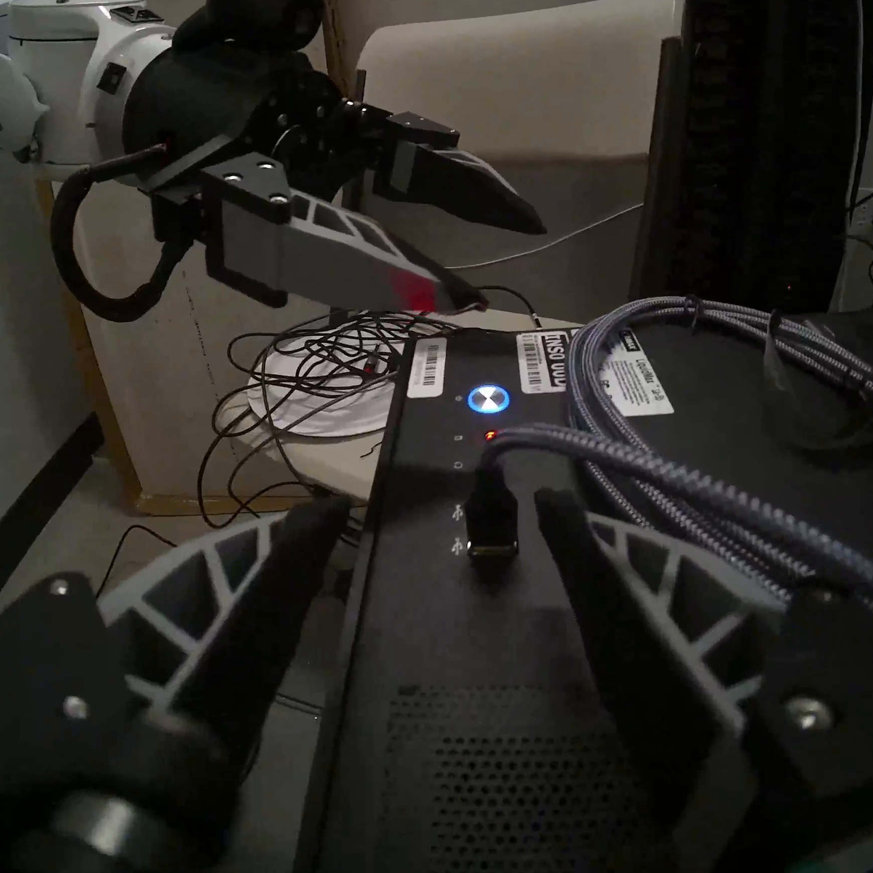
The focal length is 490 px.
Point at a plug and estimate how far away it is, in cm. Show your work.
Position in the image: (492, 525)
Endpoints: (487, 468), (494, 559)
Size in pixels = √((494 − 487)² + (559 − 468)²) = 91 px
Actual size ≈ 2.8 cm
Depth = focal length × actual size ÷ size in pixels = 490 × 2.8 ÷ 91 = 15.1 cm
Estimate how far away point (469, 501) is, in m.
0.158
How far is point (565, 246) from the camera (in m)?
1.060
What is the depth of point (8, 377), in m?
1.006
